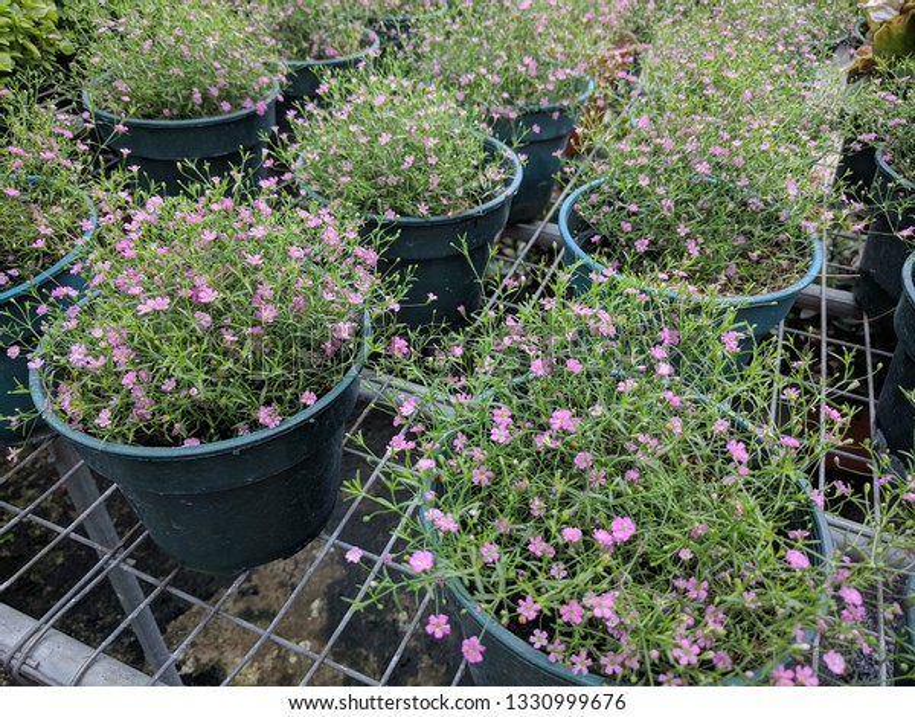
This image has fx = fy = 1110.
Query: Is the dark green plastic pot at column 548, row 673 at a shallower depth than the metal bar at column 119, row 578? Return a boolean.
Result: True
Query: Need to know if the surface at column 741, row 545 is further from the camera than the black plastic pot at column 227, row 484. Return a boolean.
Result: False
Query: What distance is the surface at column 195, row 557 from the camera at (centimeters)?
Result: 70.5 cm
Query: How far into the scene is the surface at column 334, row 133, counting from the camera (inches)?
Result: 34.3 in
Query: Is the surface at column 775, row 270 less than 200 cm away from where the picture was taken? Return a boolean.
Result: True
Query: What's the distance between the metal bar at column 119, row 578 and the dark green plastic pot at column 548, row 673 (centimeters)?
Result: 34.8 cm
